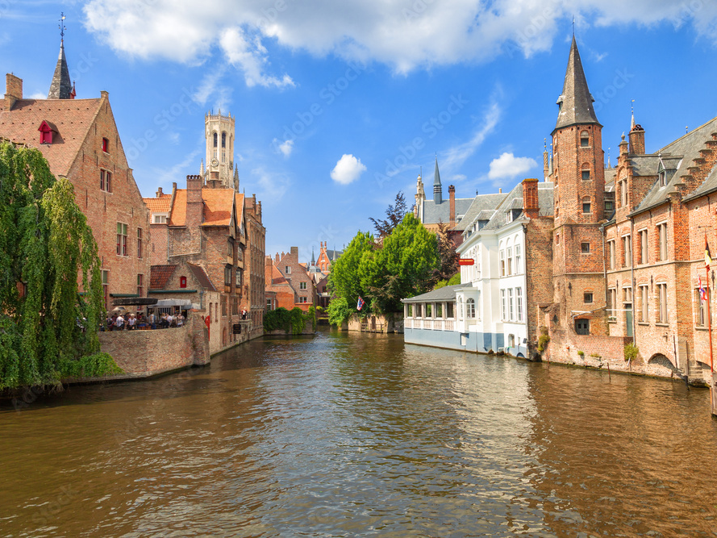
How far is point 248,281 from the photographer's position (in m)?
51.7

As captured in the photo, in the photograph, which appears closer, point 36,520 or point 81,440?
point 36,520

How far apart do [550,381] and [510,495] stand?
1399cm

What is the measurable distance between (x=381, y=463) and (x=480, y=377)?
1371 centimetres

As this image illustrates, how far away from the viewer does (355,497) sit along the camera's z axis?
10.7 m

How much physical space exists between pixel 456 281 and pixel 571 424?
37.4 m

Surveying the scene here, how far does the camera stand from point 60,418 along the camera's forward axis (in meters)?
17.0

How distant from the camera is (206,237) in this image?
41248 mm

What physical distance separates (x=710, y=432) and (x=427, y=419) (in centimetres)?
844

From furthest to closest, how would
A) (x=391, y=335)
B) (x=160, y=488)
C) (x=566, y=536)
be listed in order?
(x=391, y=335)
(x=160, y=488)
(x=566, y=536)

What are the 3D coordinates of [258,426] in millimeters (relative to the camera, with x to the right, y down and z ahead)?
(-3301, 5200, 16188)

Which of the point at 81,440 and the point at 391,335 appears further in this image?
the point at 391,335

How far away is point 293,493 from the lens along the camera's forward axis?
1091 cm

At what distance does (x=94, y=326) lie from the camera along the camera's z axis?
20690mm

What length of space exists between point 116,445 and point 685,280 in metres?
23.5

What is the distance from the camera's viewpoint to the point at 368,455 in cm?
1331

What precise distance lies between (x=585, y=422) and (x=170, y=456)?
1274 centimetres

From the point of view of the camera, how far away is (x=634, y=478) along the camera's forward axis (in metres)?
11.2

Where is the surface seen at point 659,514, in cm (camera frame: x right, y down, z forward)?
(586, 478, 943)

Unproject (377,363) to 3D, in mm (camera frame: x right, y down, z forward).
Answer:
(1260, 6125, 31656)

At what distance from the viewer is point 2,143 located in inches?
744

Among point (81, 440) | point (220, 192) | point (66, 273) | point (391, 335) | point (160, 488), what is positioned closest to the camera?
point (160, 488)
